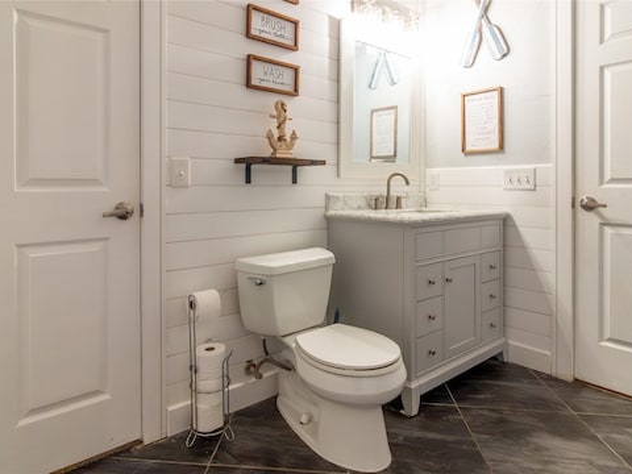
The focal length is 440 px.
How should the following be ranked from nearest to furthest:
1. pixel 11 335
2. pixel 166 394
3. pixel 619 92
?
pixel 11 335
pixel 166 394
pixel 619 92

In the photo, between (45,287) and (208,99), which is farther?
(208,99)

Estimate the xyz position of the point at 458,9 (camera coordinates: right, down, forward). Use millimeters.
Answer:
(864, -1381, 2720)

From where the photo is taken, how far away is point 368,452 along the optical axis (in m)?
1.59

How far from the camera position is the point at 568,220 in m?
2.33

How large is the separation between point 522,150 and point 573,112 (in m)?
0.30

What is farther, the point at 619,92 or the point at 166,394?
the point at 619,92

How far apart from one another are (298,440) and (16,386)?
40.8 inches

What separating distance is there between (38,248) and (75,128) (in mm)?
437

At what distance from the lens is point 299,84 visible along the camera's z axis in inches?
85.6

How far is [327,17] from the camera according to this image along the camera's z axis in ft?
7.56

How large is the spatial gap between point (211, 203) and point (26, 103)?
0.74 metres

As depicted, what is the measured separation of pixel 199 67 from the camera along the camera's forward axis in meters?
1.79

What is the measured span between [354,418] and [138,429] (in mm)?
851

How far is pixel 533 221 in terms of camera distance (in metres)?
2.47

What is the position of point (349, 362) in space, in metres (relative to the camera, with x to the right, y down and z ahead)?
(0.12, 0.45, 1.57)

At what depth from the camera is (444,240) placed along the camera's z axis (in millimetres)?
2117

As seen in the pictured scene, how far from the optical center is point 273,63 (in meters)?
2.04

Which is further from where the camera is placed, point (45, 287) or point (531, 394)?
point (531, 394)

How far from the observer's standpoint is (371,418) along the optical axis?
1.63 m

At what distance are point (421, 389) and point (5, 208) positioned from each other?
1.78 meters

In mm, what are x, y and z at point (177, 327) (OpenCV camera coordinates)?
(-571, 370, 1773)

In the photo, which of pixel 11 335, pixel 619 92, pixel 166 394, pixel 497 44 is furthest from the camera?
pixel 497 44
